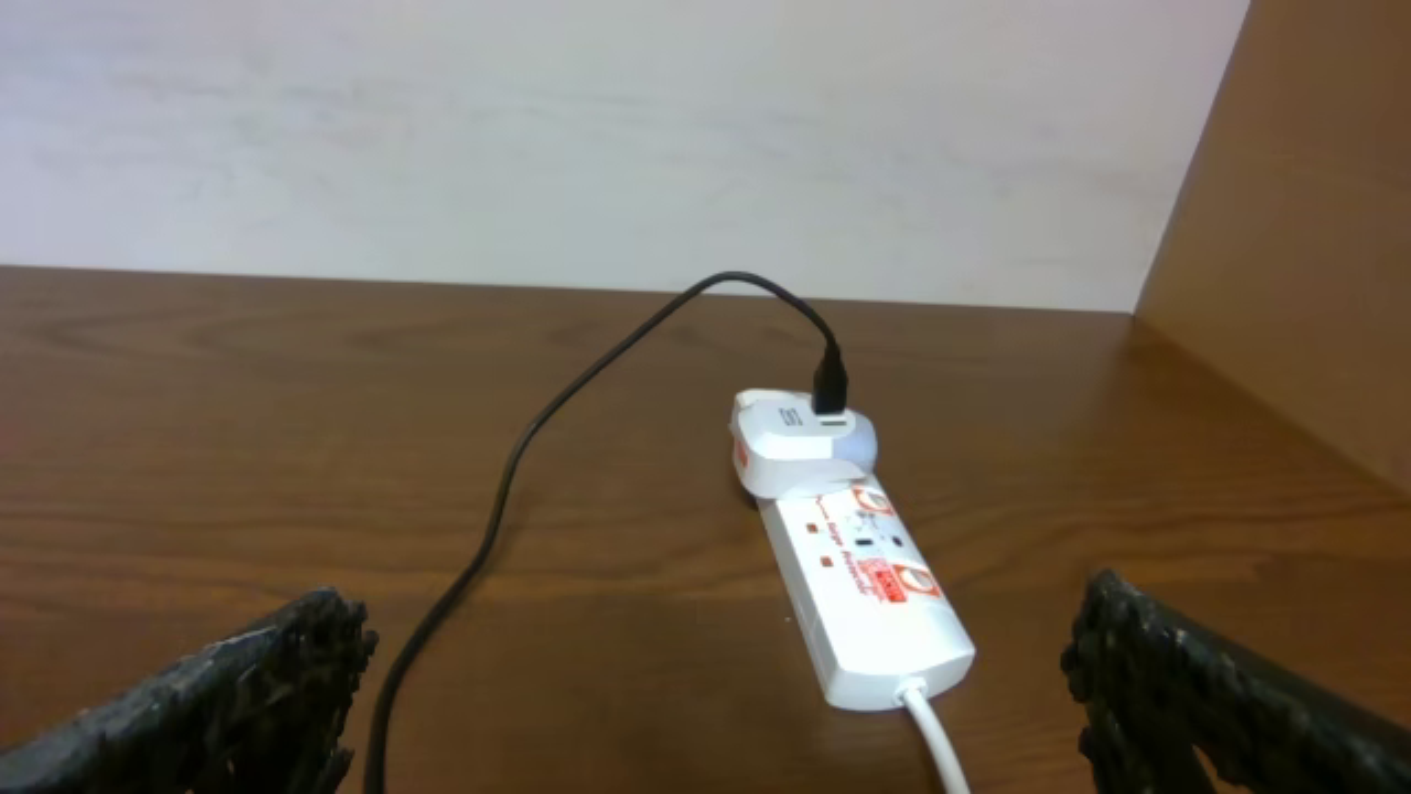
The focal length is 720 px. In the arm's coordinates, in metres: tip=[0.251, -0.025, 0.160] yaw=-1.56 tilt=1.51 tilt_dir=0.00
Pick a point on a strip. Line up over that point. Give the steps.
Strip: at (858, 578)
Going straight down, the gripper lands: below the picture
Gap right in the picture: about 0.079 m
Gap up in the picture: about 0.165 m
Picture right, in the arm's axes = (cos(yaw), sin(yaw)) = (cos(-1.56), sin(-1.56)) = (0.011, -1.000)
Picture up, in the arm's axes = (-sin(yaw), cos(yaw)) = (1.000, 0.011)
Move = gap right * picture right + gap up * picture up = 0.079 * (0.011, -1.000) + 0.165 * (1.000, 0.011) = (0.166, -0.077) m
Goal = tip + move = (0.251, -0.025) + (0.166, -0.077) = (0.417, -0.102) m
Length of the move = sqrt(0.166^2 + (-0.077)^2) = 0.183 m
Already lined up (within 0.02 m)? 0.183 >= 0.02, so no
